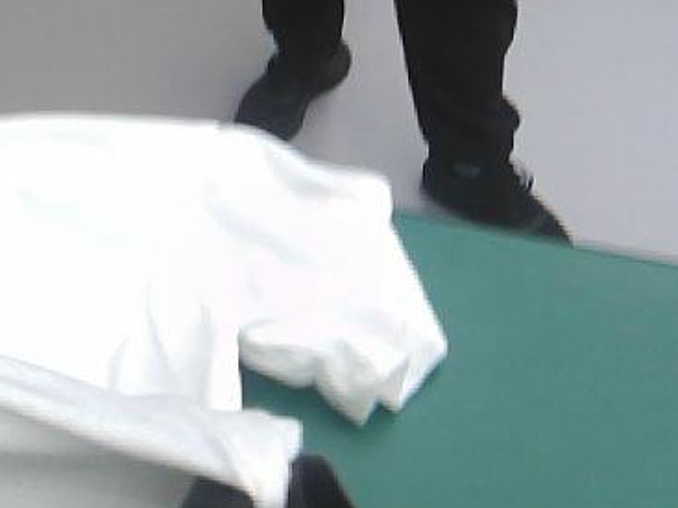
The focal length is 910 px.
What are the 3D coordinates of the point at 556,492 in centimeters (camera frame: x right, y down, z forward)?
(9.2, 10.1, 39.6)

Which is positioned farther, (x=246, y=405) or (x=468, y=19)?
(x=468, y=19)

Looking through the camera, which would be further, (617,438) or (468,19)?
(468,19)

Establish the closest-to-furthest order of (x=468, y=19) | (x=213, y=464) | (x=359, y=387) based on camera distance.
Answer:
(x=213, y=464)
(x=359, y=387)
(x=468, y=19)

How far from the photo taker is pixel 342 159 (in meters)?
1.296

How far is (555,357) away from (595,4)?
1203mm

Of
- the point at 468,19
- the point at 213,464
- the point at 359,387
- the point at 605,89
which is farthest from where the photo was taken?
the point at 605,89

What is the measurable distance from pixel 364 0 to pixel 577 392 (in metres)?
1.166

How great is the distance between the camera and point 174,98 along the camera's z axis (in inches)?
56.29

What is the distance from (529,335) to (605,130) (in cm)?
98.1

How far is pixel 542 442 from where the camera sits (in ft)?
1.342

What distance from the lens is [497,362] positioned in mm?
429

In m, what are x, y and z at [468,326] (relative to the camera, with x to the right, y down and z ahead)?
(0.061, 0.034, 0.440)

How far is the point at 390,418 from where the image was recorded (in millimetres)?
411

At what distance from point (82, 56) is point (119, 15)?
111 millimetres

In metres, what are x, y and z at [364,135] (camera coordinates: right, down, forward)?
(0.036, -0.170, 1.324)

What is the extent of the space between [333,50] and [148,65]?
13.85 inches

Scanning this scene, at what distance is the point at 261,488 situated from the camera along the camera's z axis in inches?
4.14

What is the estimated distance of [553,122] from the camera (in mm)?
1352

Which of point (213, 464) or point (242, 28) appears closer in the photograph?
point (213, 464)

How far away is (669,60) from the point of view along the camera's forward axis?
56.81 inches

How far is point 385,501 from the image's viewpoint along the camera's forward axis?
0.388 meters

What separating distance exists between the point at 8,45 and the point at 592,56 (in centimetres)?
92.5
